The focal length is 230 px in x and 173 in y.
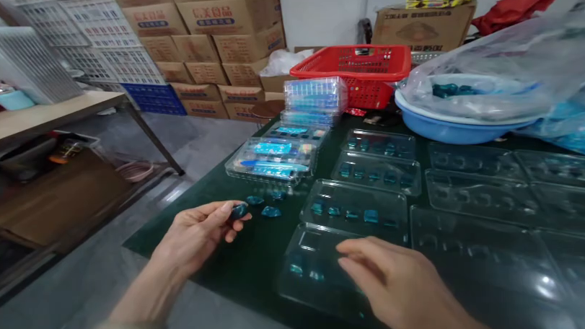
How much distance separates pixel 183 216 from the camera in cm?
30.6

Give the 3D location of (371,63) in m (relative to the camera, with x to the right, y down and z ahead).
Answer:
(0.408, -0.686, 1.046)

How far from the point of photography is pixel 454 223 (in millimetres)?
355

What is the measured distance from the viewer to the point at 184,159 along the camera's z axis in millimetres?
1760

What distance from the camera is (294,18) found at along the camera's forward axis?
5.272 feet

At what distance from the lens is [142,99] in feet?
7.80

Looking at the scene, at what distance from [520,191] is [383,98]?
0.41 meters

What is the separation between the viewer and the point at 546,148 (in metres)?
0.48

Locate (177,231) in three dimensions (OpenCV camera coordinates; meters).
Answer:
(-0.130, 0.098, 0.288)

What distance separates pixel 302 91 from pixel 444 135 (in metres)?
0.35

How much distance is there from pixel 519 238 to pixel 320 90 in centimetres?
48.2

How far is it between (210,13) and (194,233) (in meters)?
1.61

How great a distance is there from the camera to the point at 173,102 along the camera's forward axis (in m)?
2.25

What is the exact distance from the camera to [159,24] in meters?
1.34

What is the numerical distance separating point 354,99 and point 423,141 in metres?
0.24

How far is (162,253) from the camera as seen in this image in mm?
274

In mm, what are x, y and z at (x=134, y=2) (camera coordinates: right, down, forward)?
(-1047, -1417, 1255)
